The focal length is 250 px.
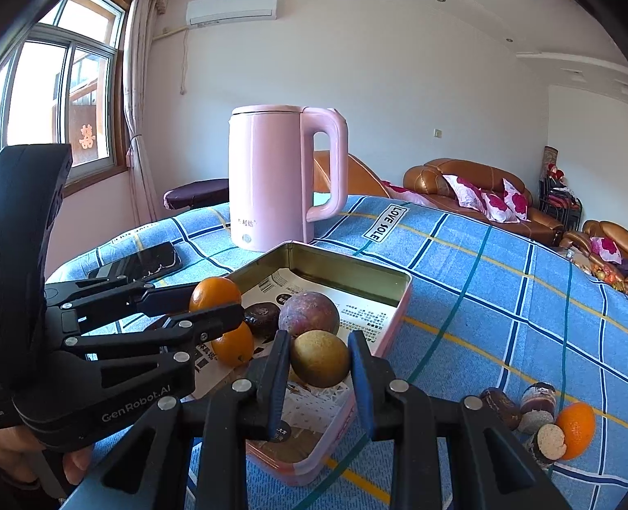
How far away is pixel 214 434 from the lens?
0.165 ft

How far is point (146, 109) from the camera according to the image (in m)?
1.59

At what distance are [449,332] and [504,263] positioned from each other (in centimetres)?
15.7

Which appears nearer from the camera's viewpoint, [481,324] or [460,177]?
[481,324]

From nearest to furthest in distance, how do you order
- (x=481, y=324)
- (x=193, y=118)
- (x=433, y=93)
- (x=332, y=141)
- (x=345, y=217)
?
(x=481, y=324) → (x=332, y=141) → (x=345, y=217) → (x=193, y=118) → (x=433, y=93)

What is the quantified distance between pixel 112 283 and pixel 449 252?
1.228 ft

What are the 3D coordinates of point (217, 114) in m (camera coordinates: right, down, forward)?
(-0.830, -1.234, 1.813)

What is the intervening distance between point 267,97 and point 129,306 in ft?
7.34

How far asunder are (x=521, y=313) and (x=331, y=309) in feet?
0.75

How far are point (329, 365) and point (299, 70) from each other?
7.849 feet

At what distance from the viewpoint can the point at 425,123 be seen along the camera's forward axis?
7.106 feet

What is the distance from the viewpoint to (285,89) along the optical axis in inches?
72.65

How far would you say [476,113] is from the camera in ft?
7.08

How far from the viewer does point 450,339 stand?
0.665 ft

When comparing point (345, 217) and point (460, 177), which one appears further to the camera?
point (460, 177)

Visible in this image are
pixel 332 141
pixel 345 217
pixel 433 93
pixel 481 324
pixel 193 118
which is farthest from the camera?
pixel 433 93

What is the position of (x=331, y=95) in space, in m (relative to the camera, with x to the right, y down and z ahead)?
(0.155, -1.449, 1.934)

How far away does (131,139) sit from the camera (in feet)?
4.59

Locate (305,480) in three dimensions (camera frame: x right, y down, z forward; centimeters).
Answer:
(-0.5, 11.9, 9.3)

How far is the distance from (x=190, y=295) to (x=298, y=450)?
0.12 m

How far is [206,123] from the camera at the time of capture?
6.005 ft

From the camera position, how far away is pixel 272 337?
207mm

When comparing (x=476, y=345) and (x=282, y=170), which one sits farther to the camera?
(x=282, y=170)
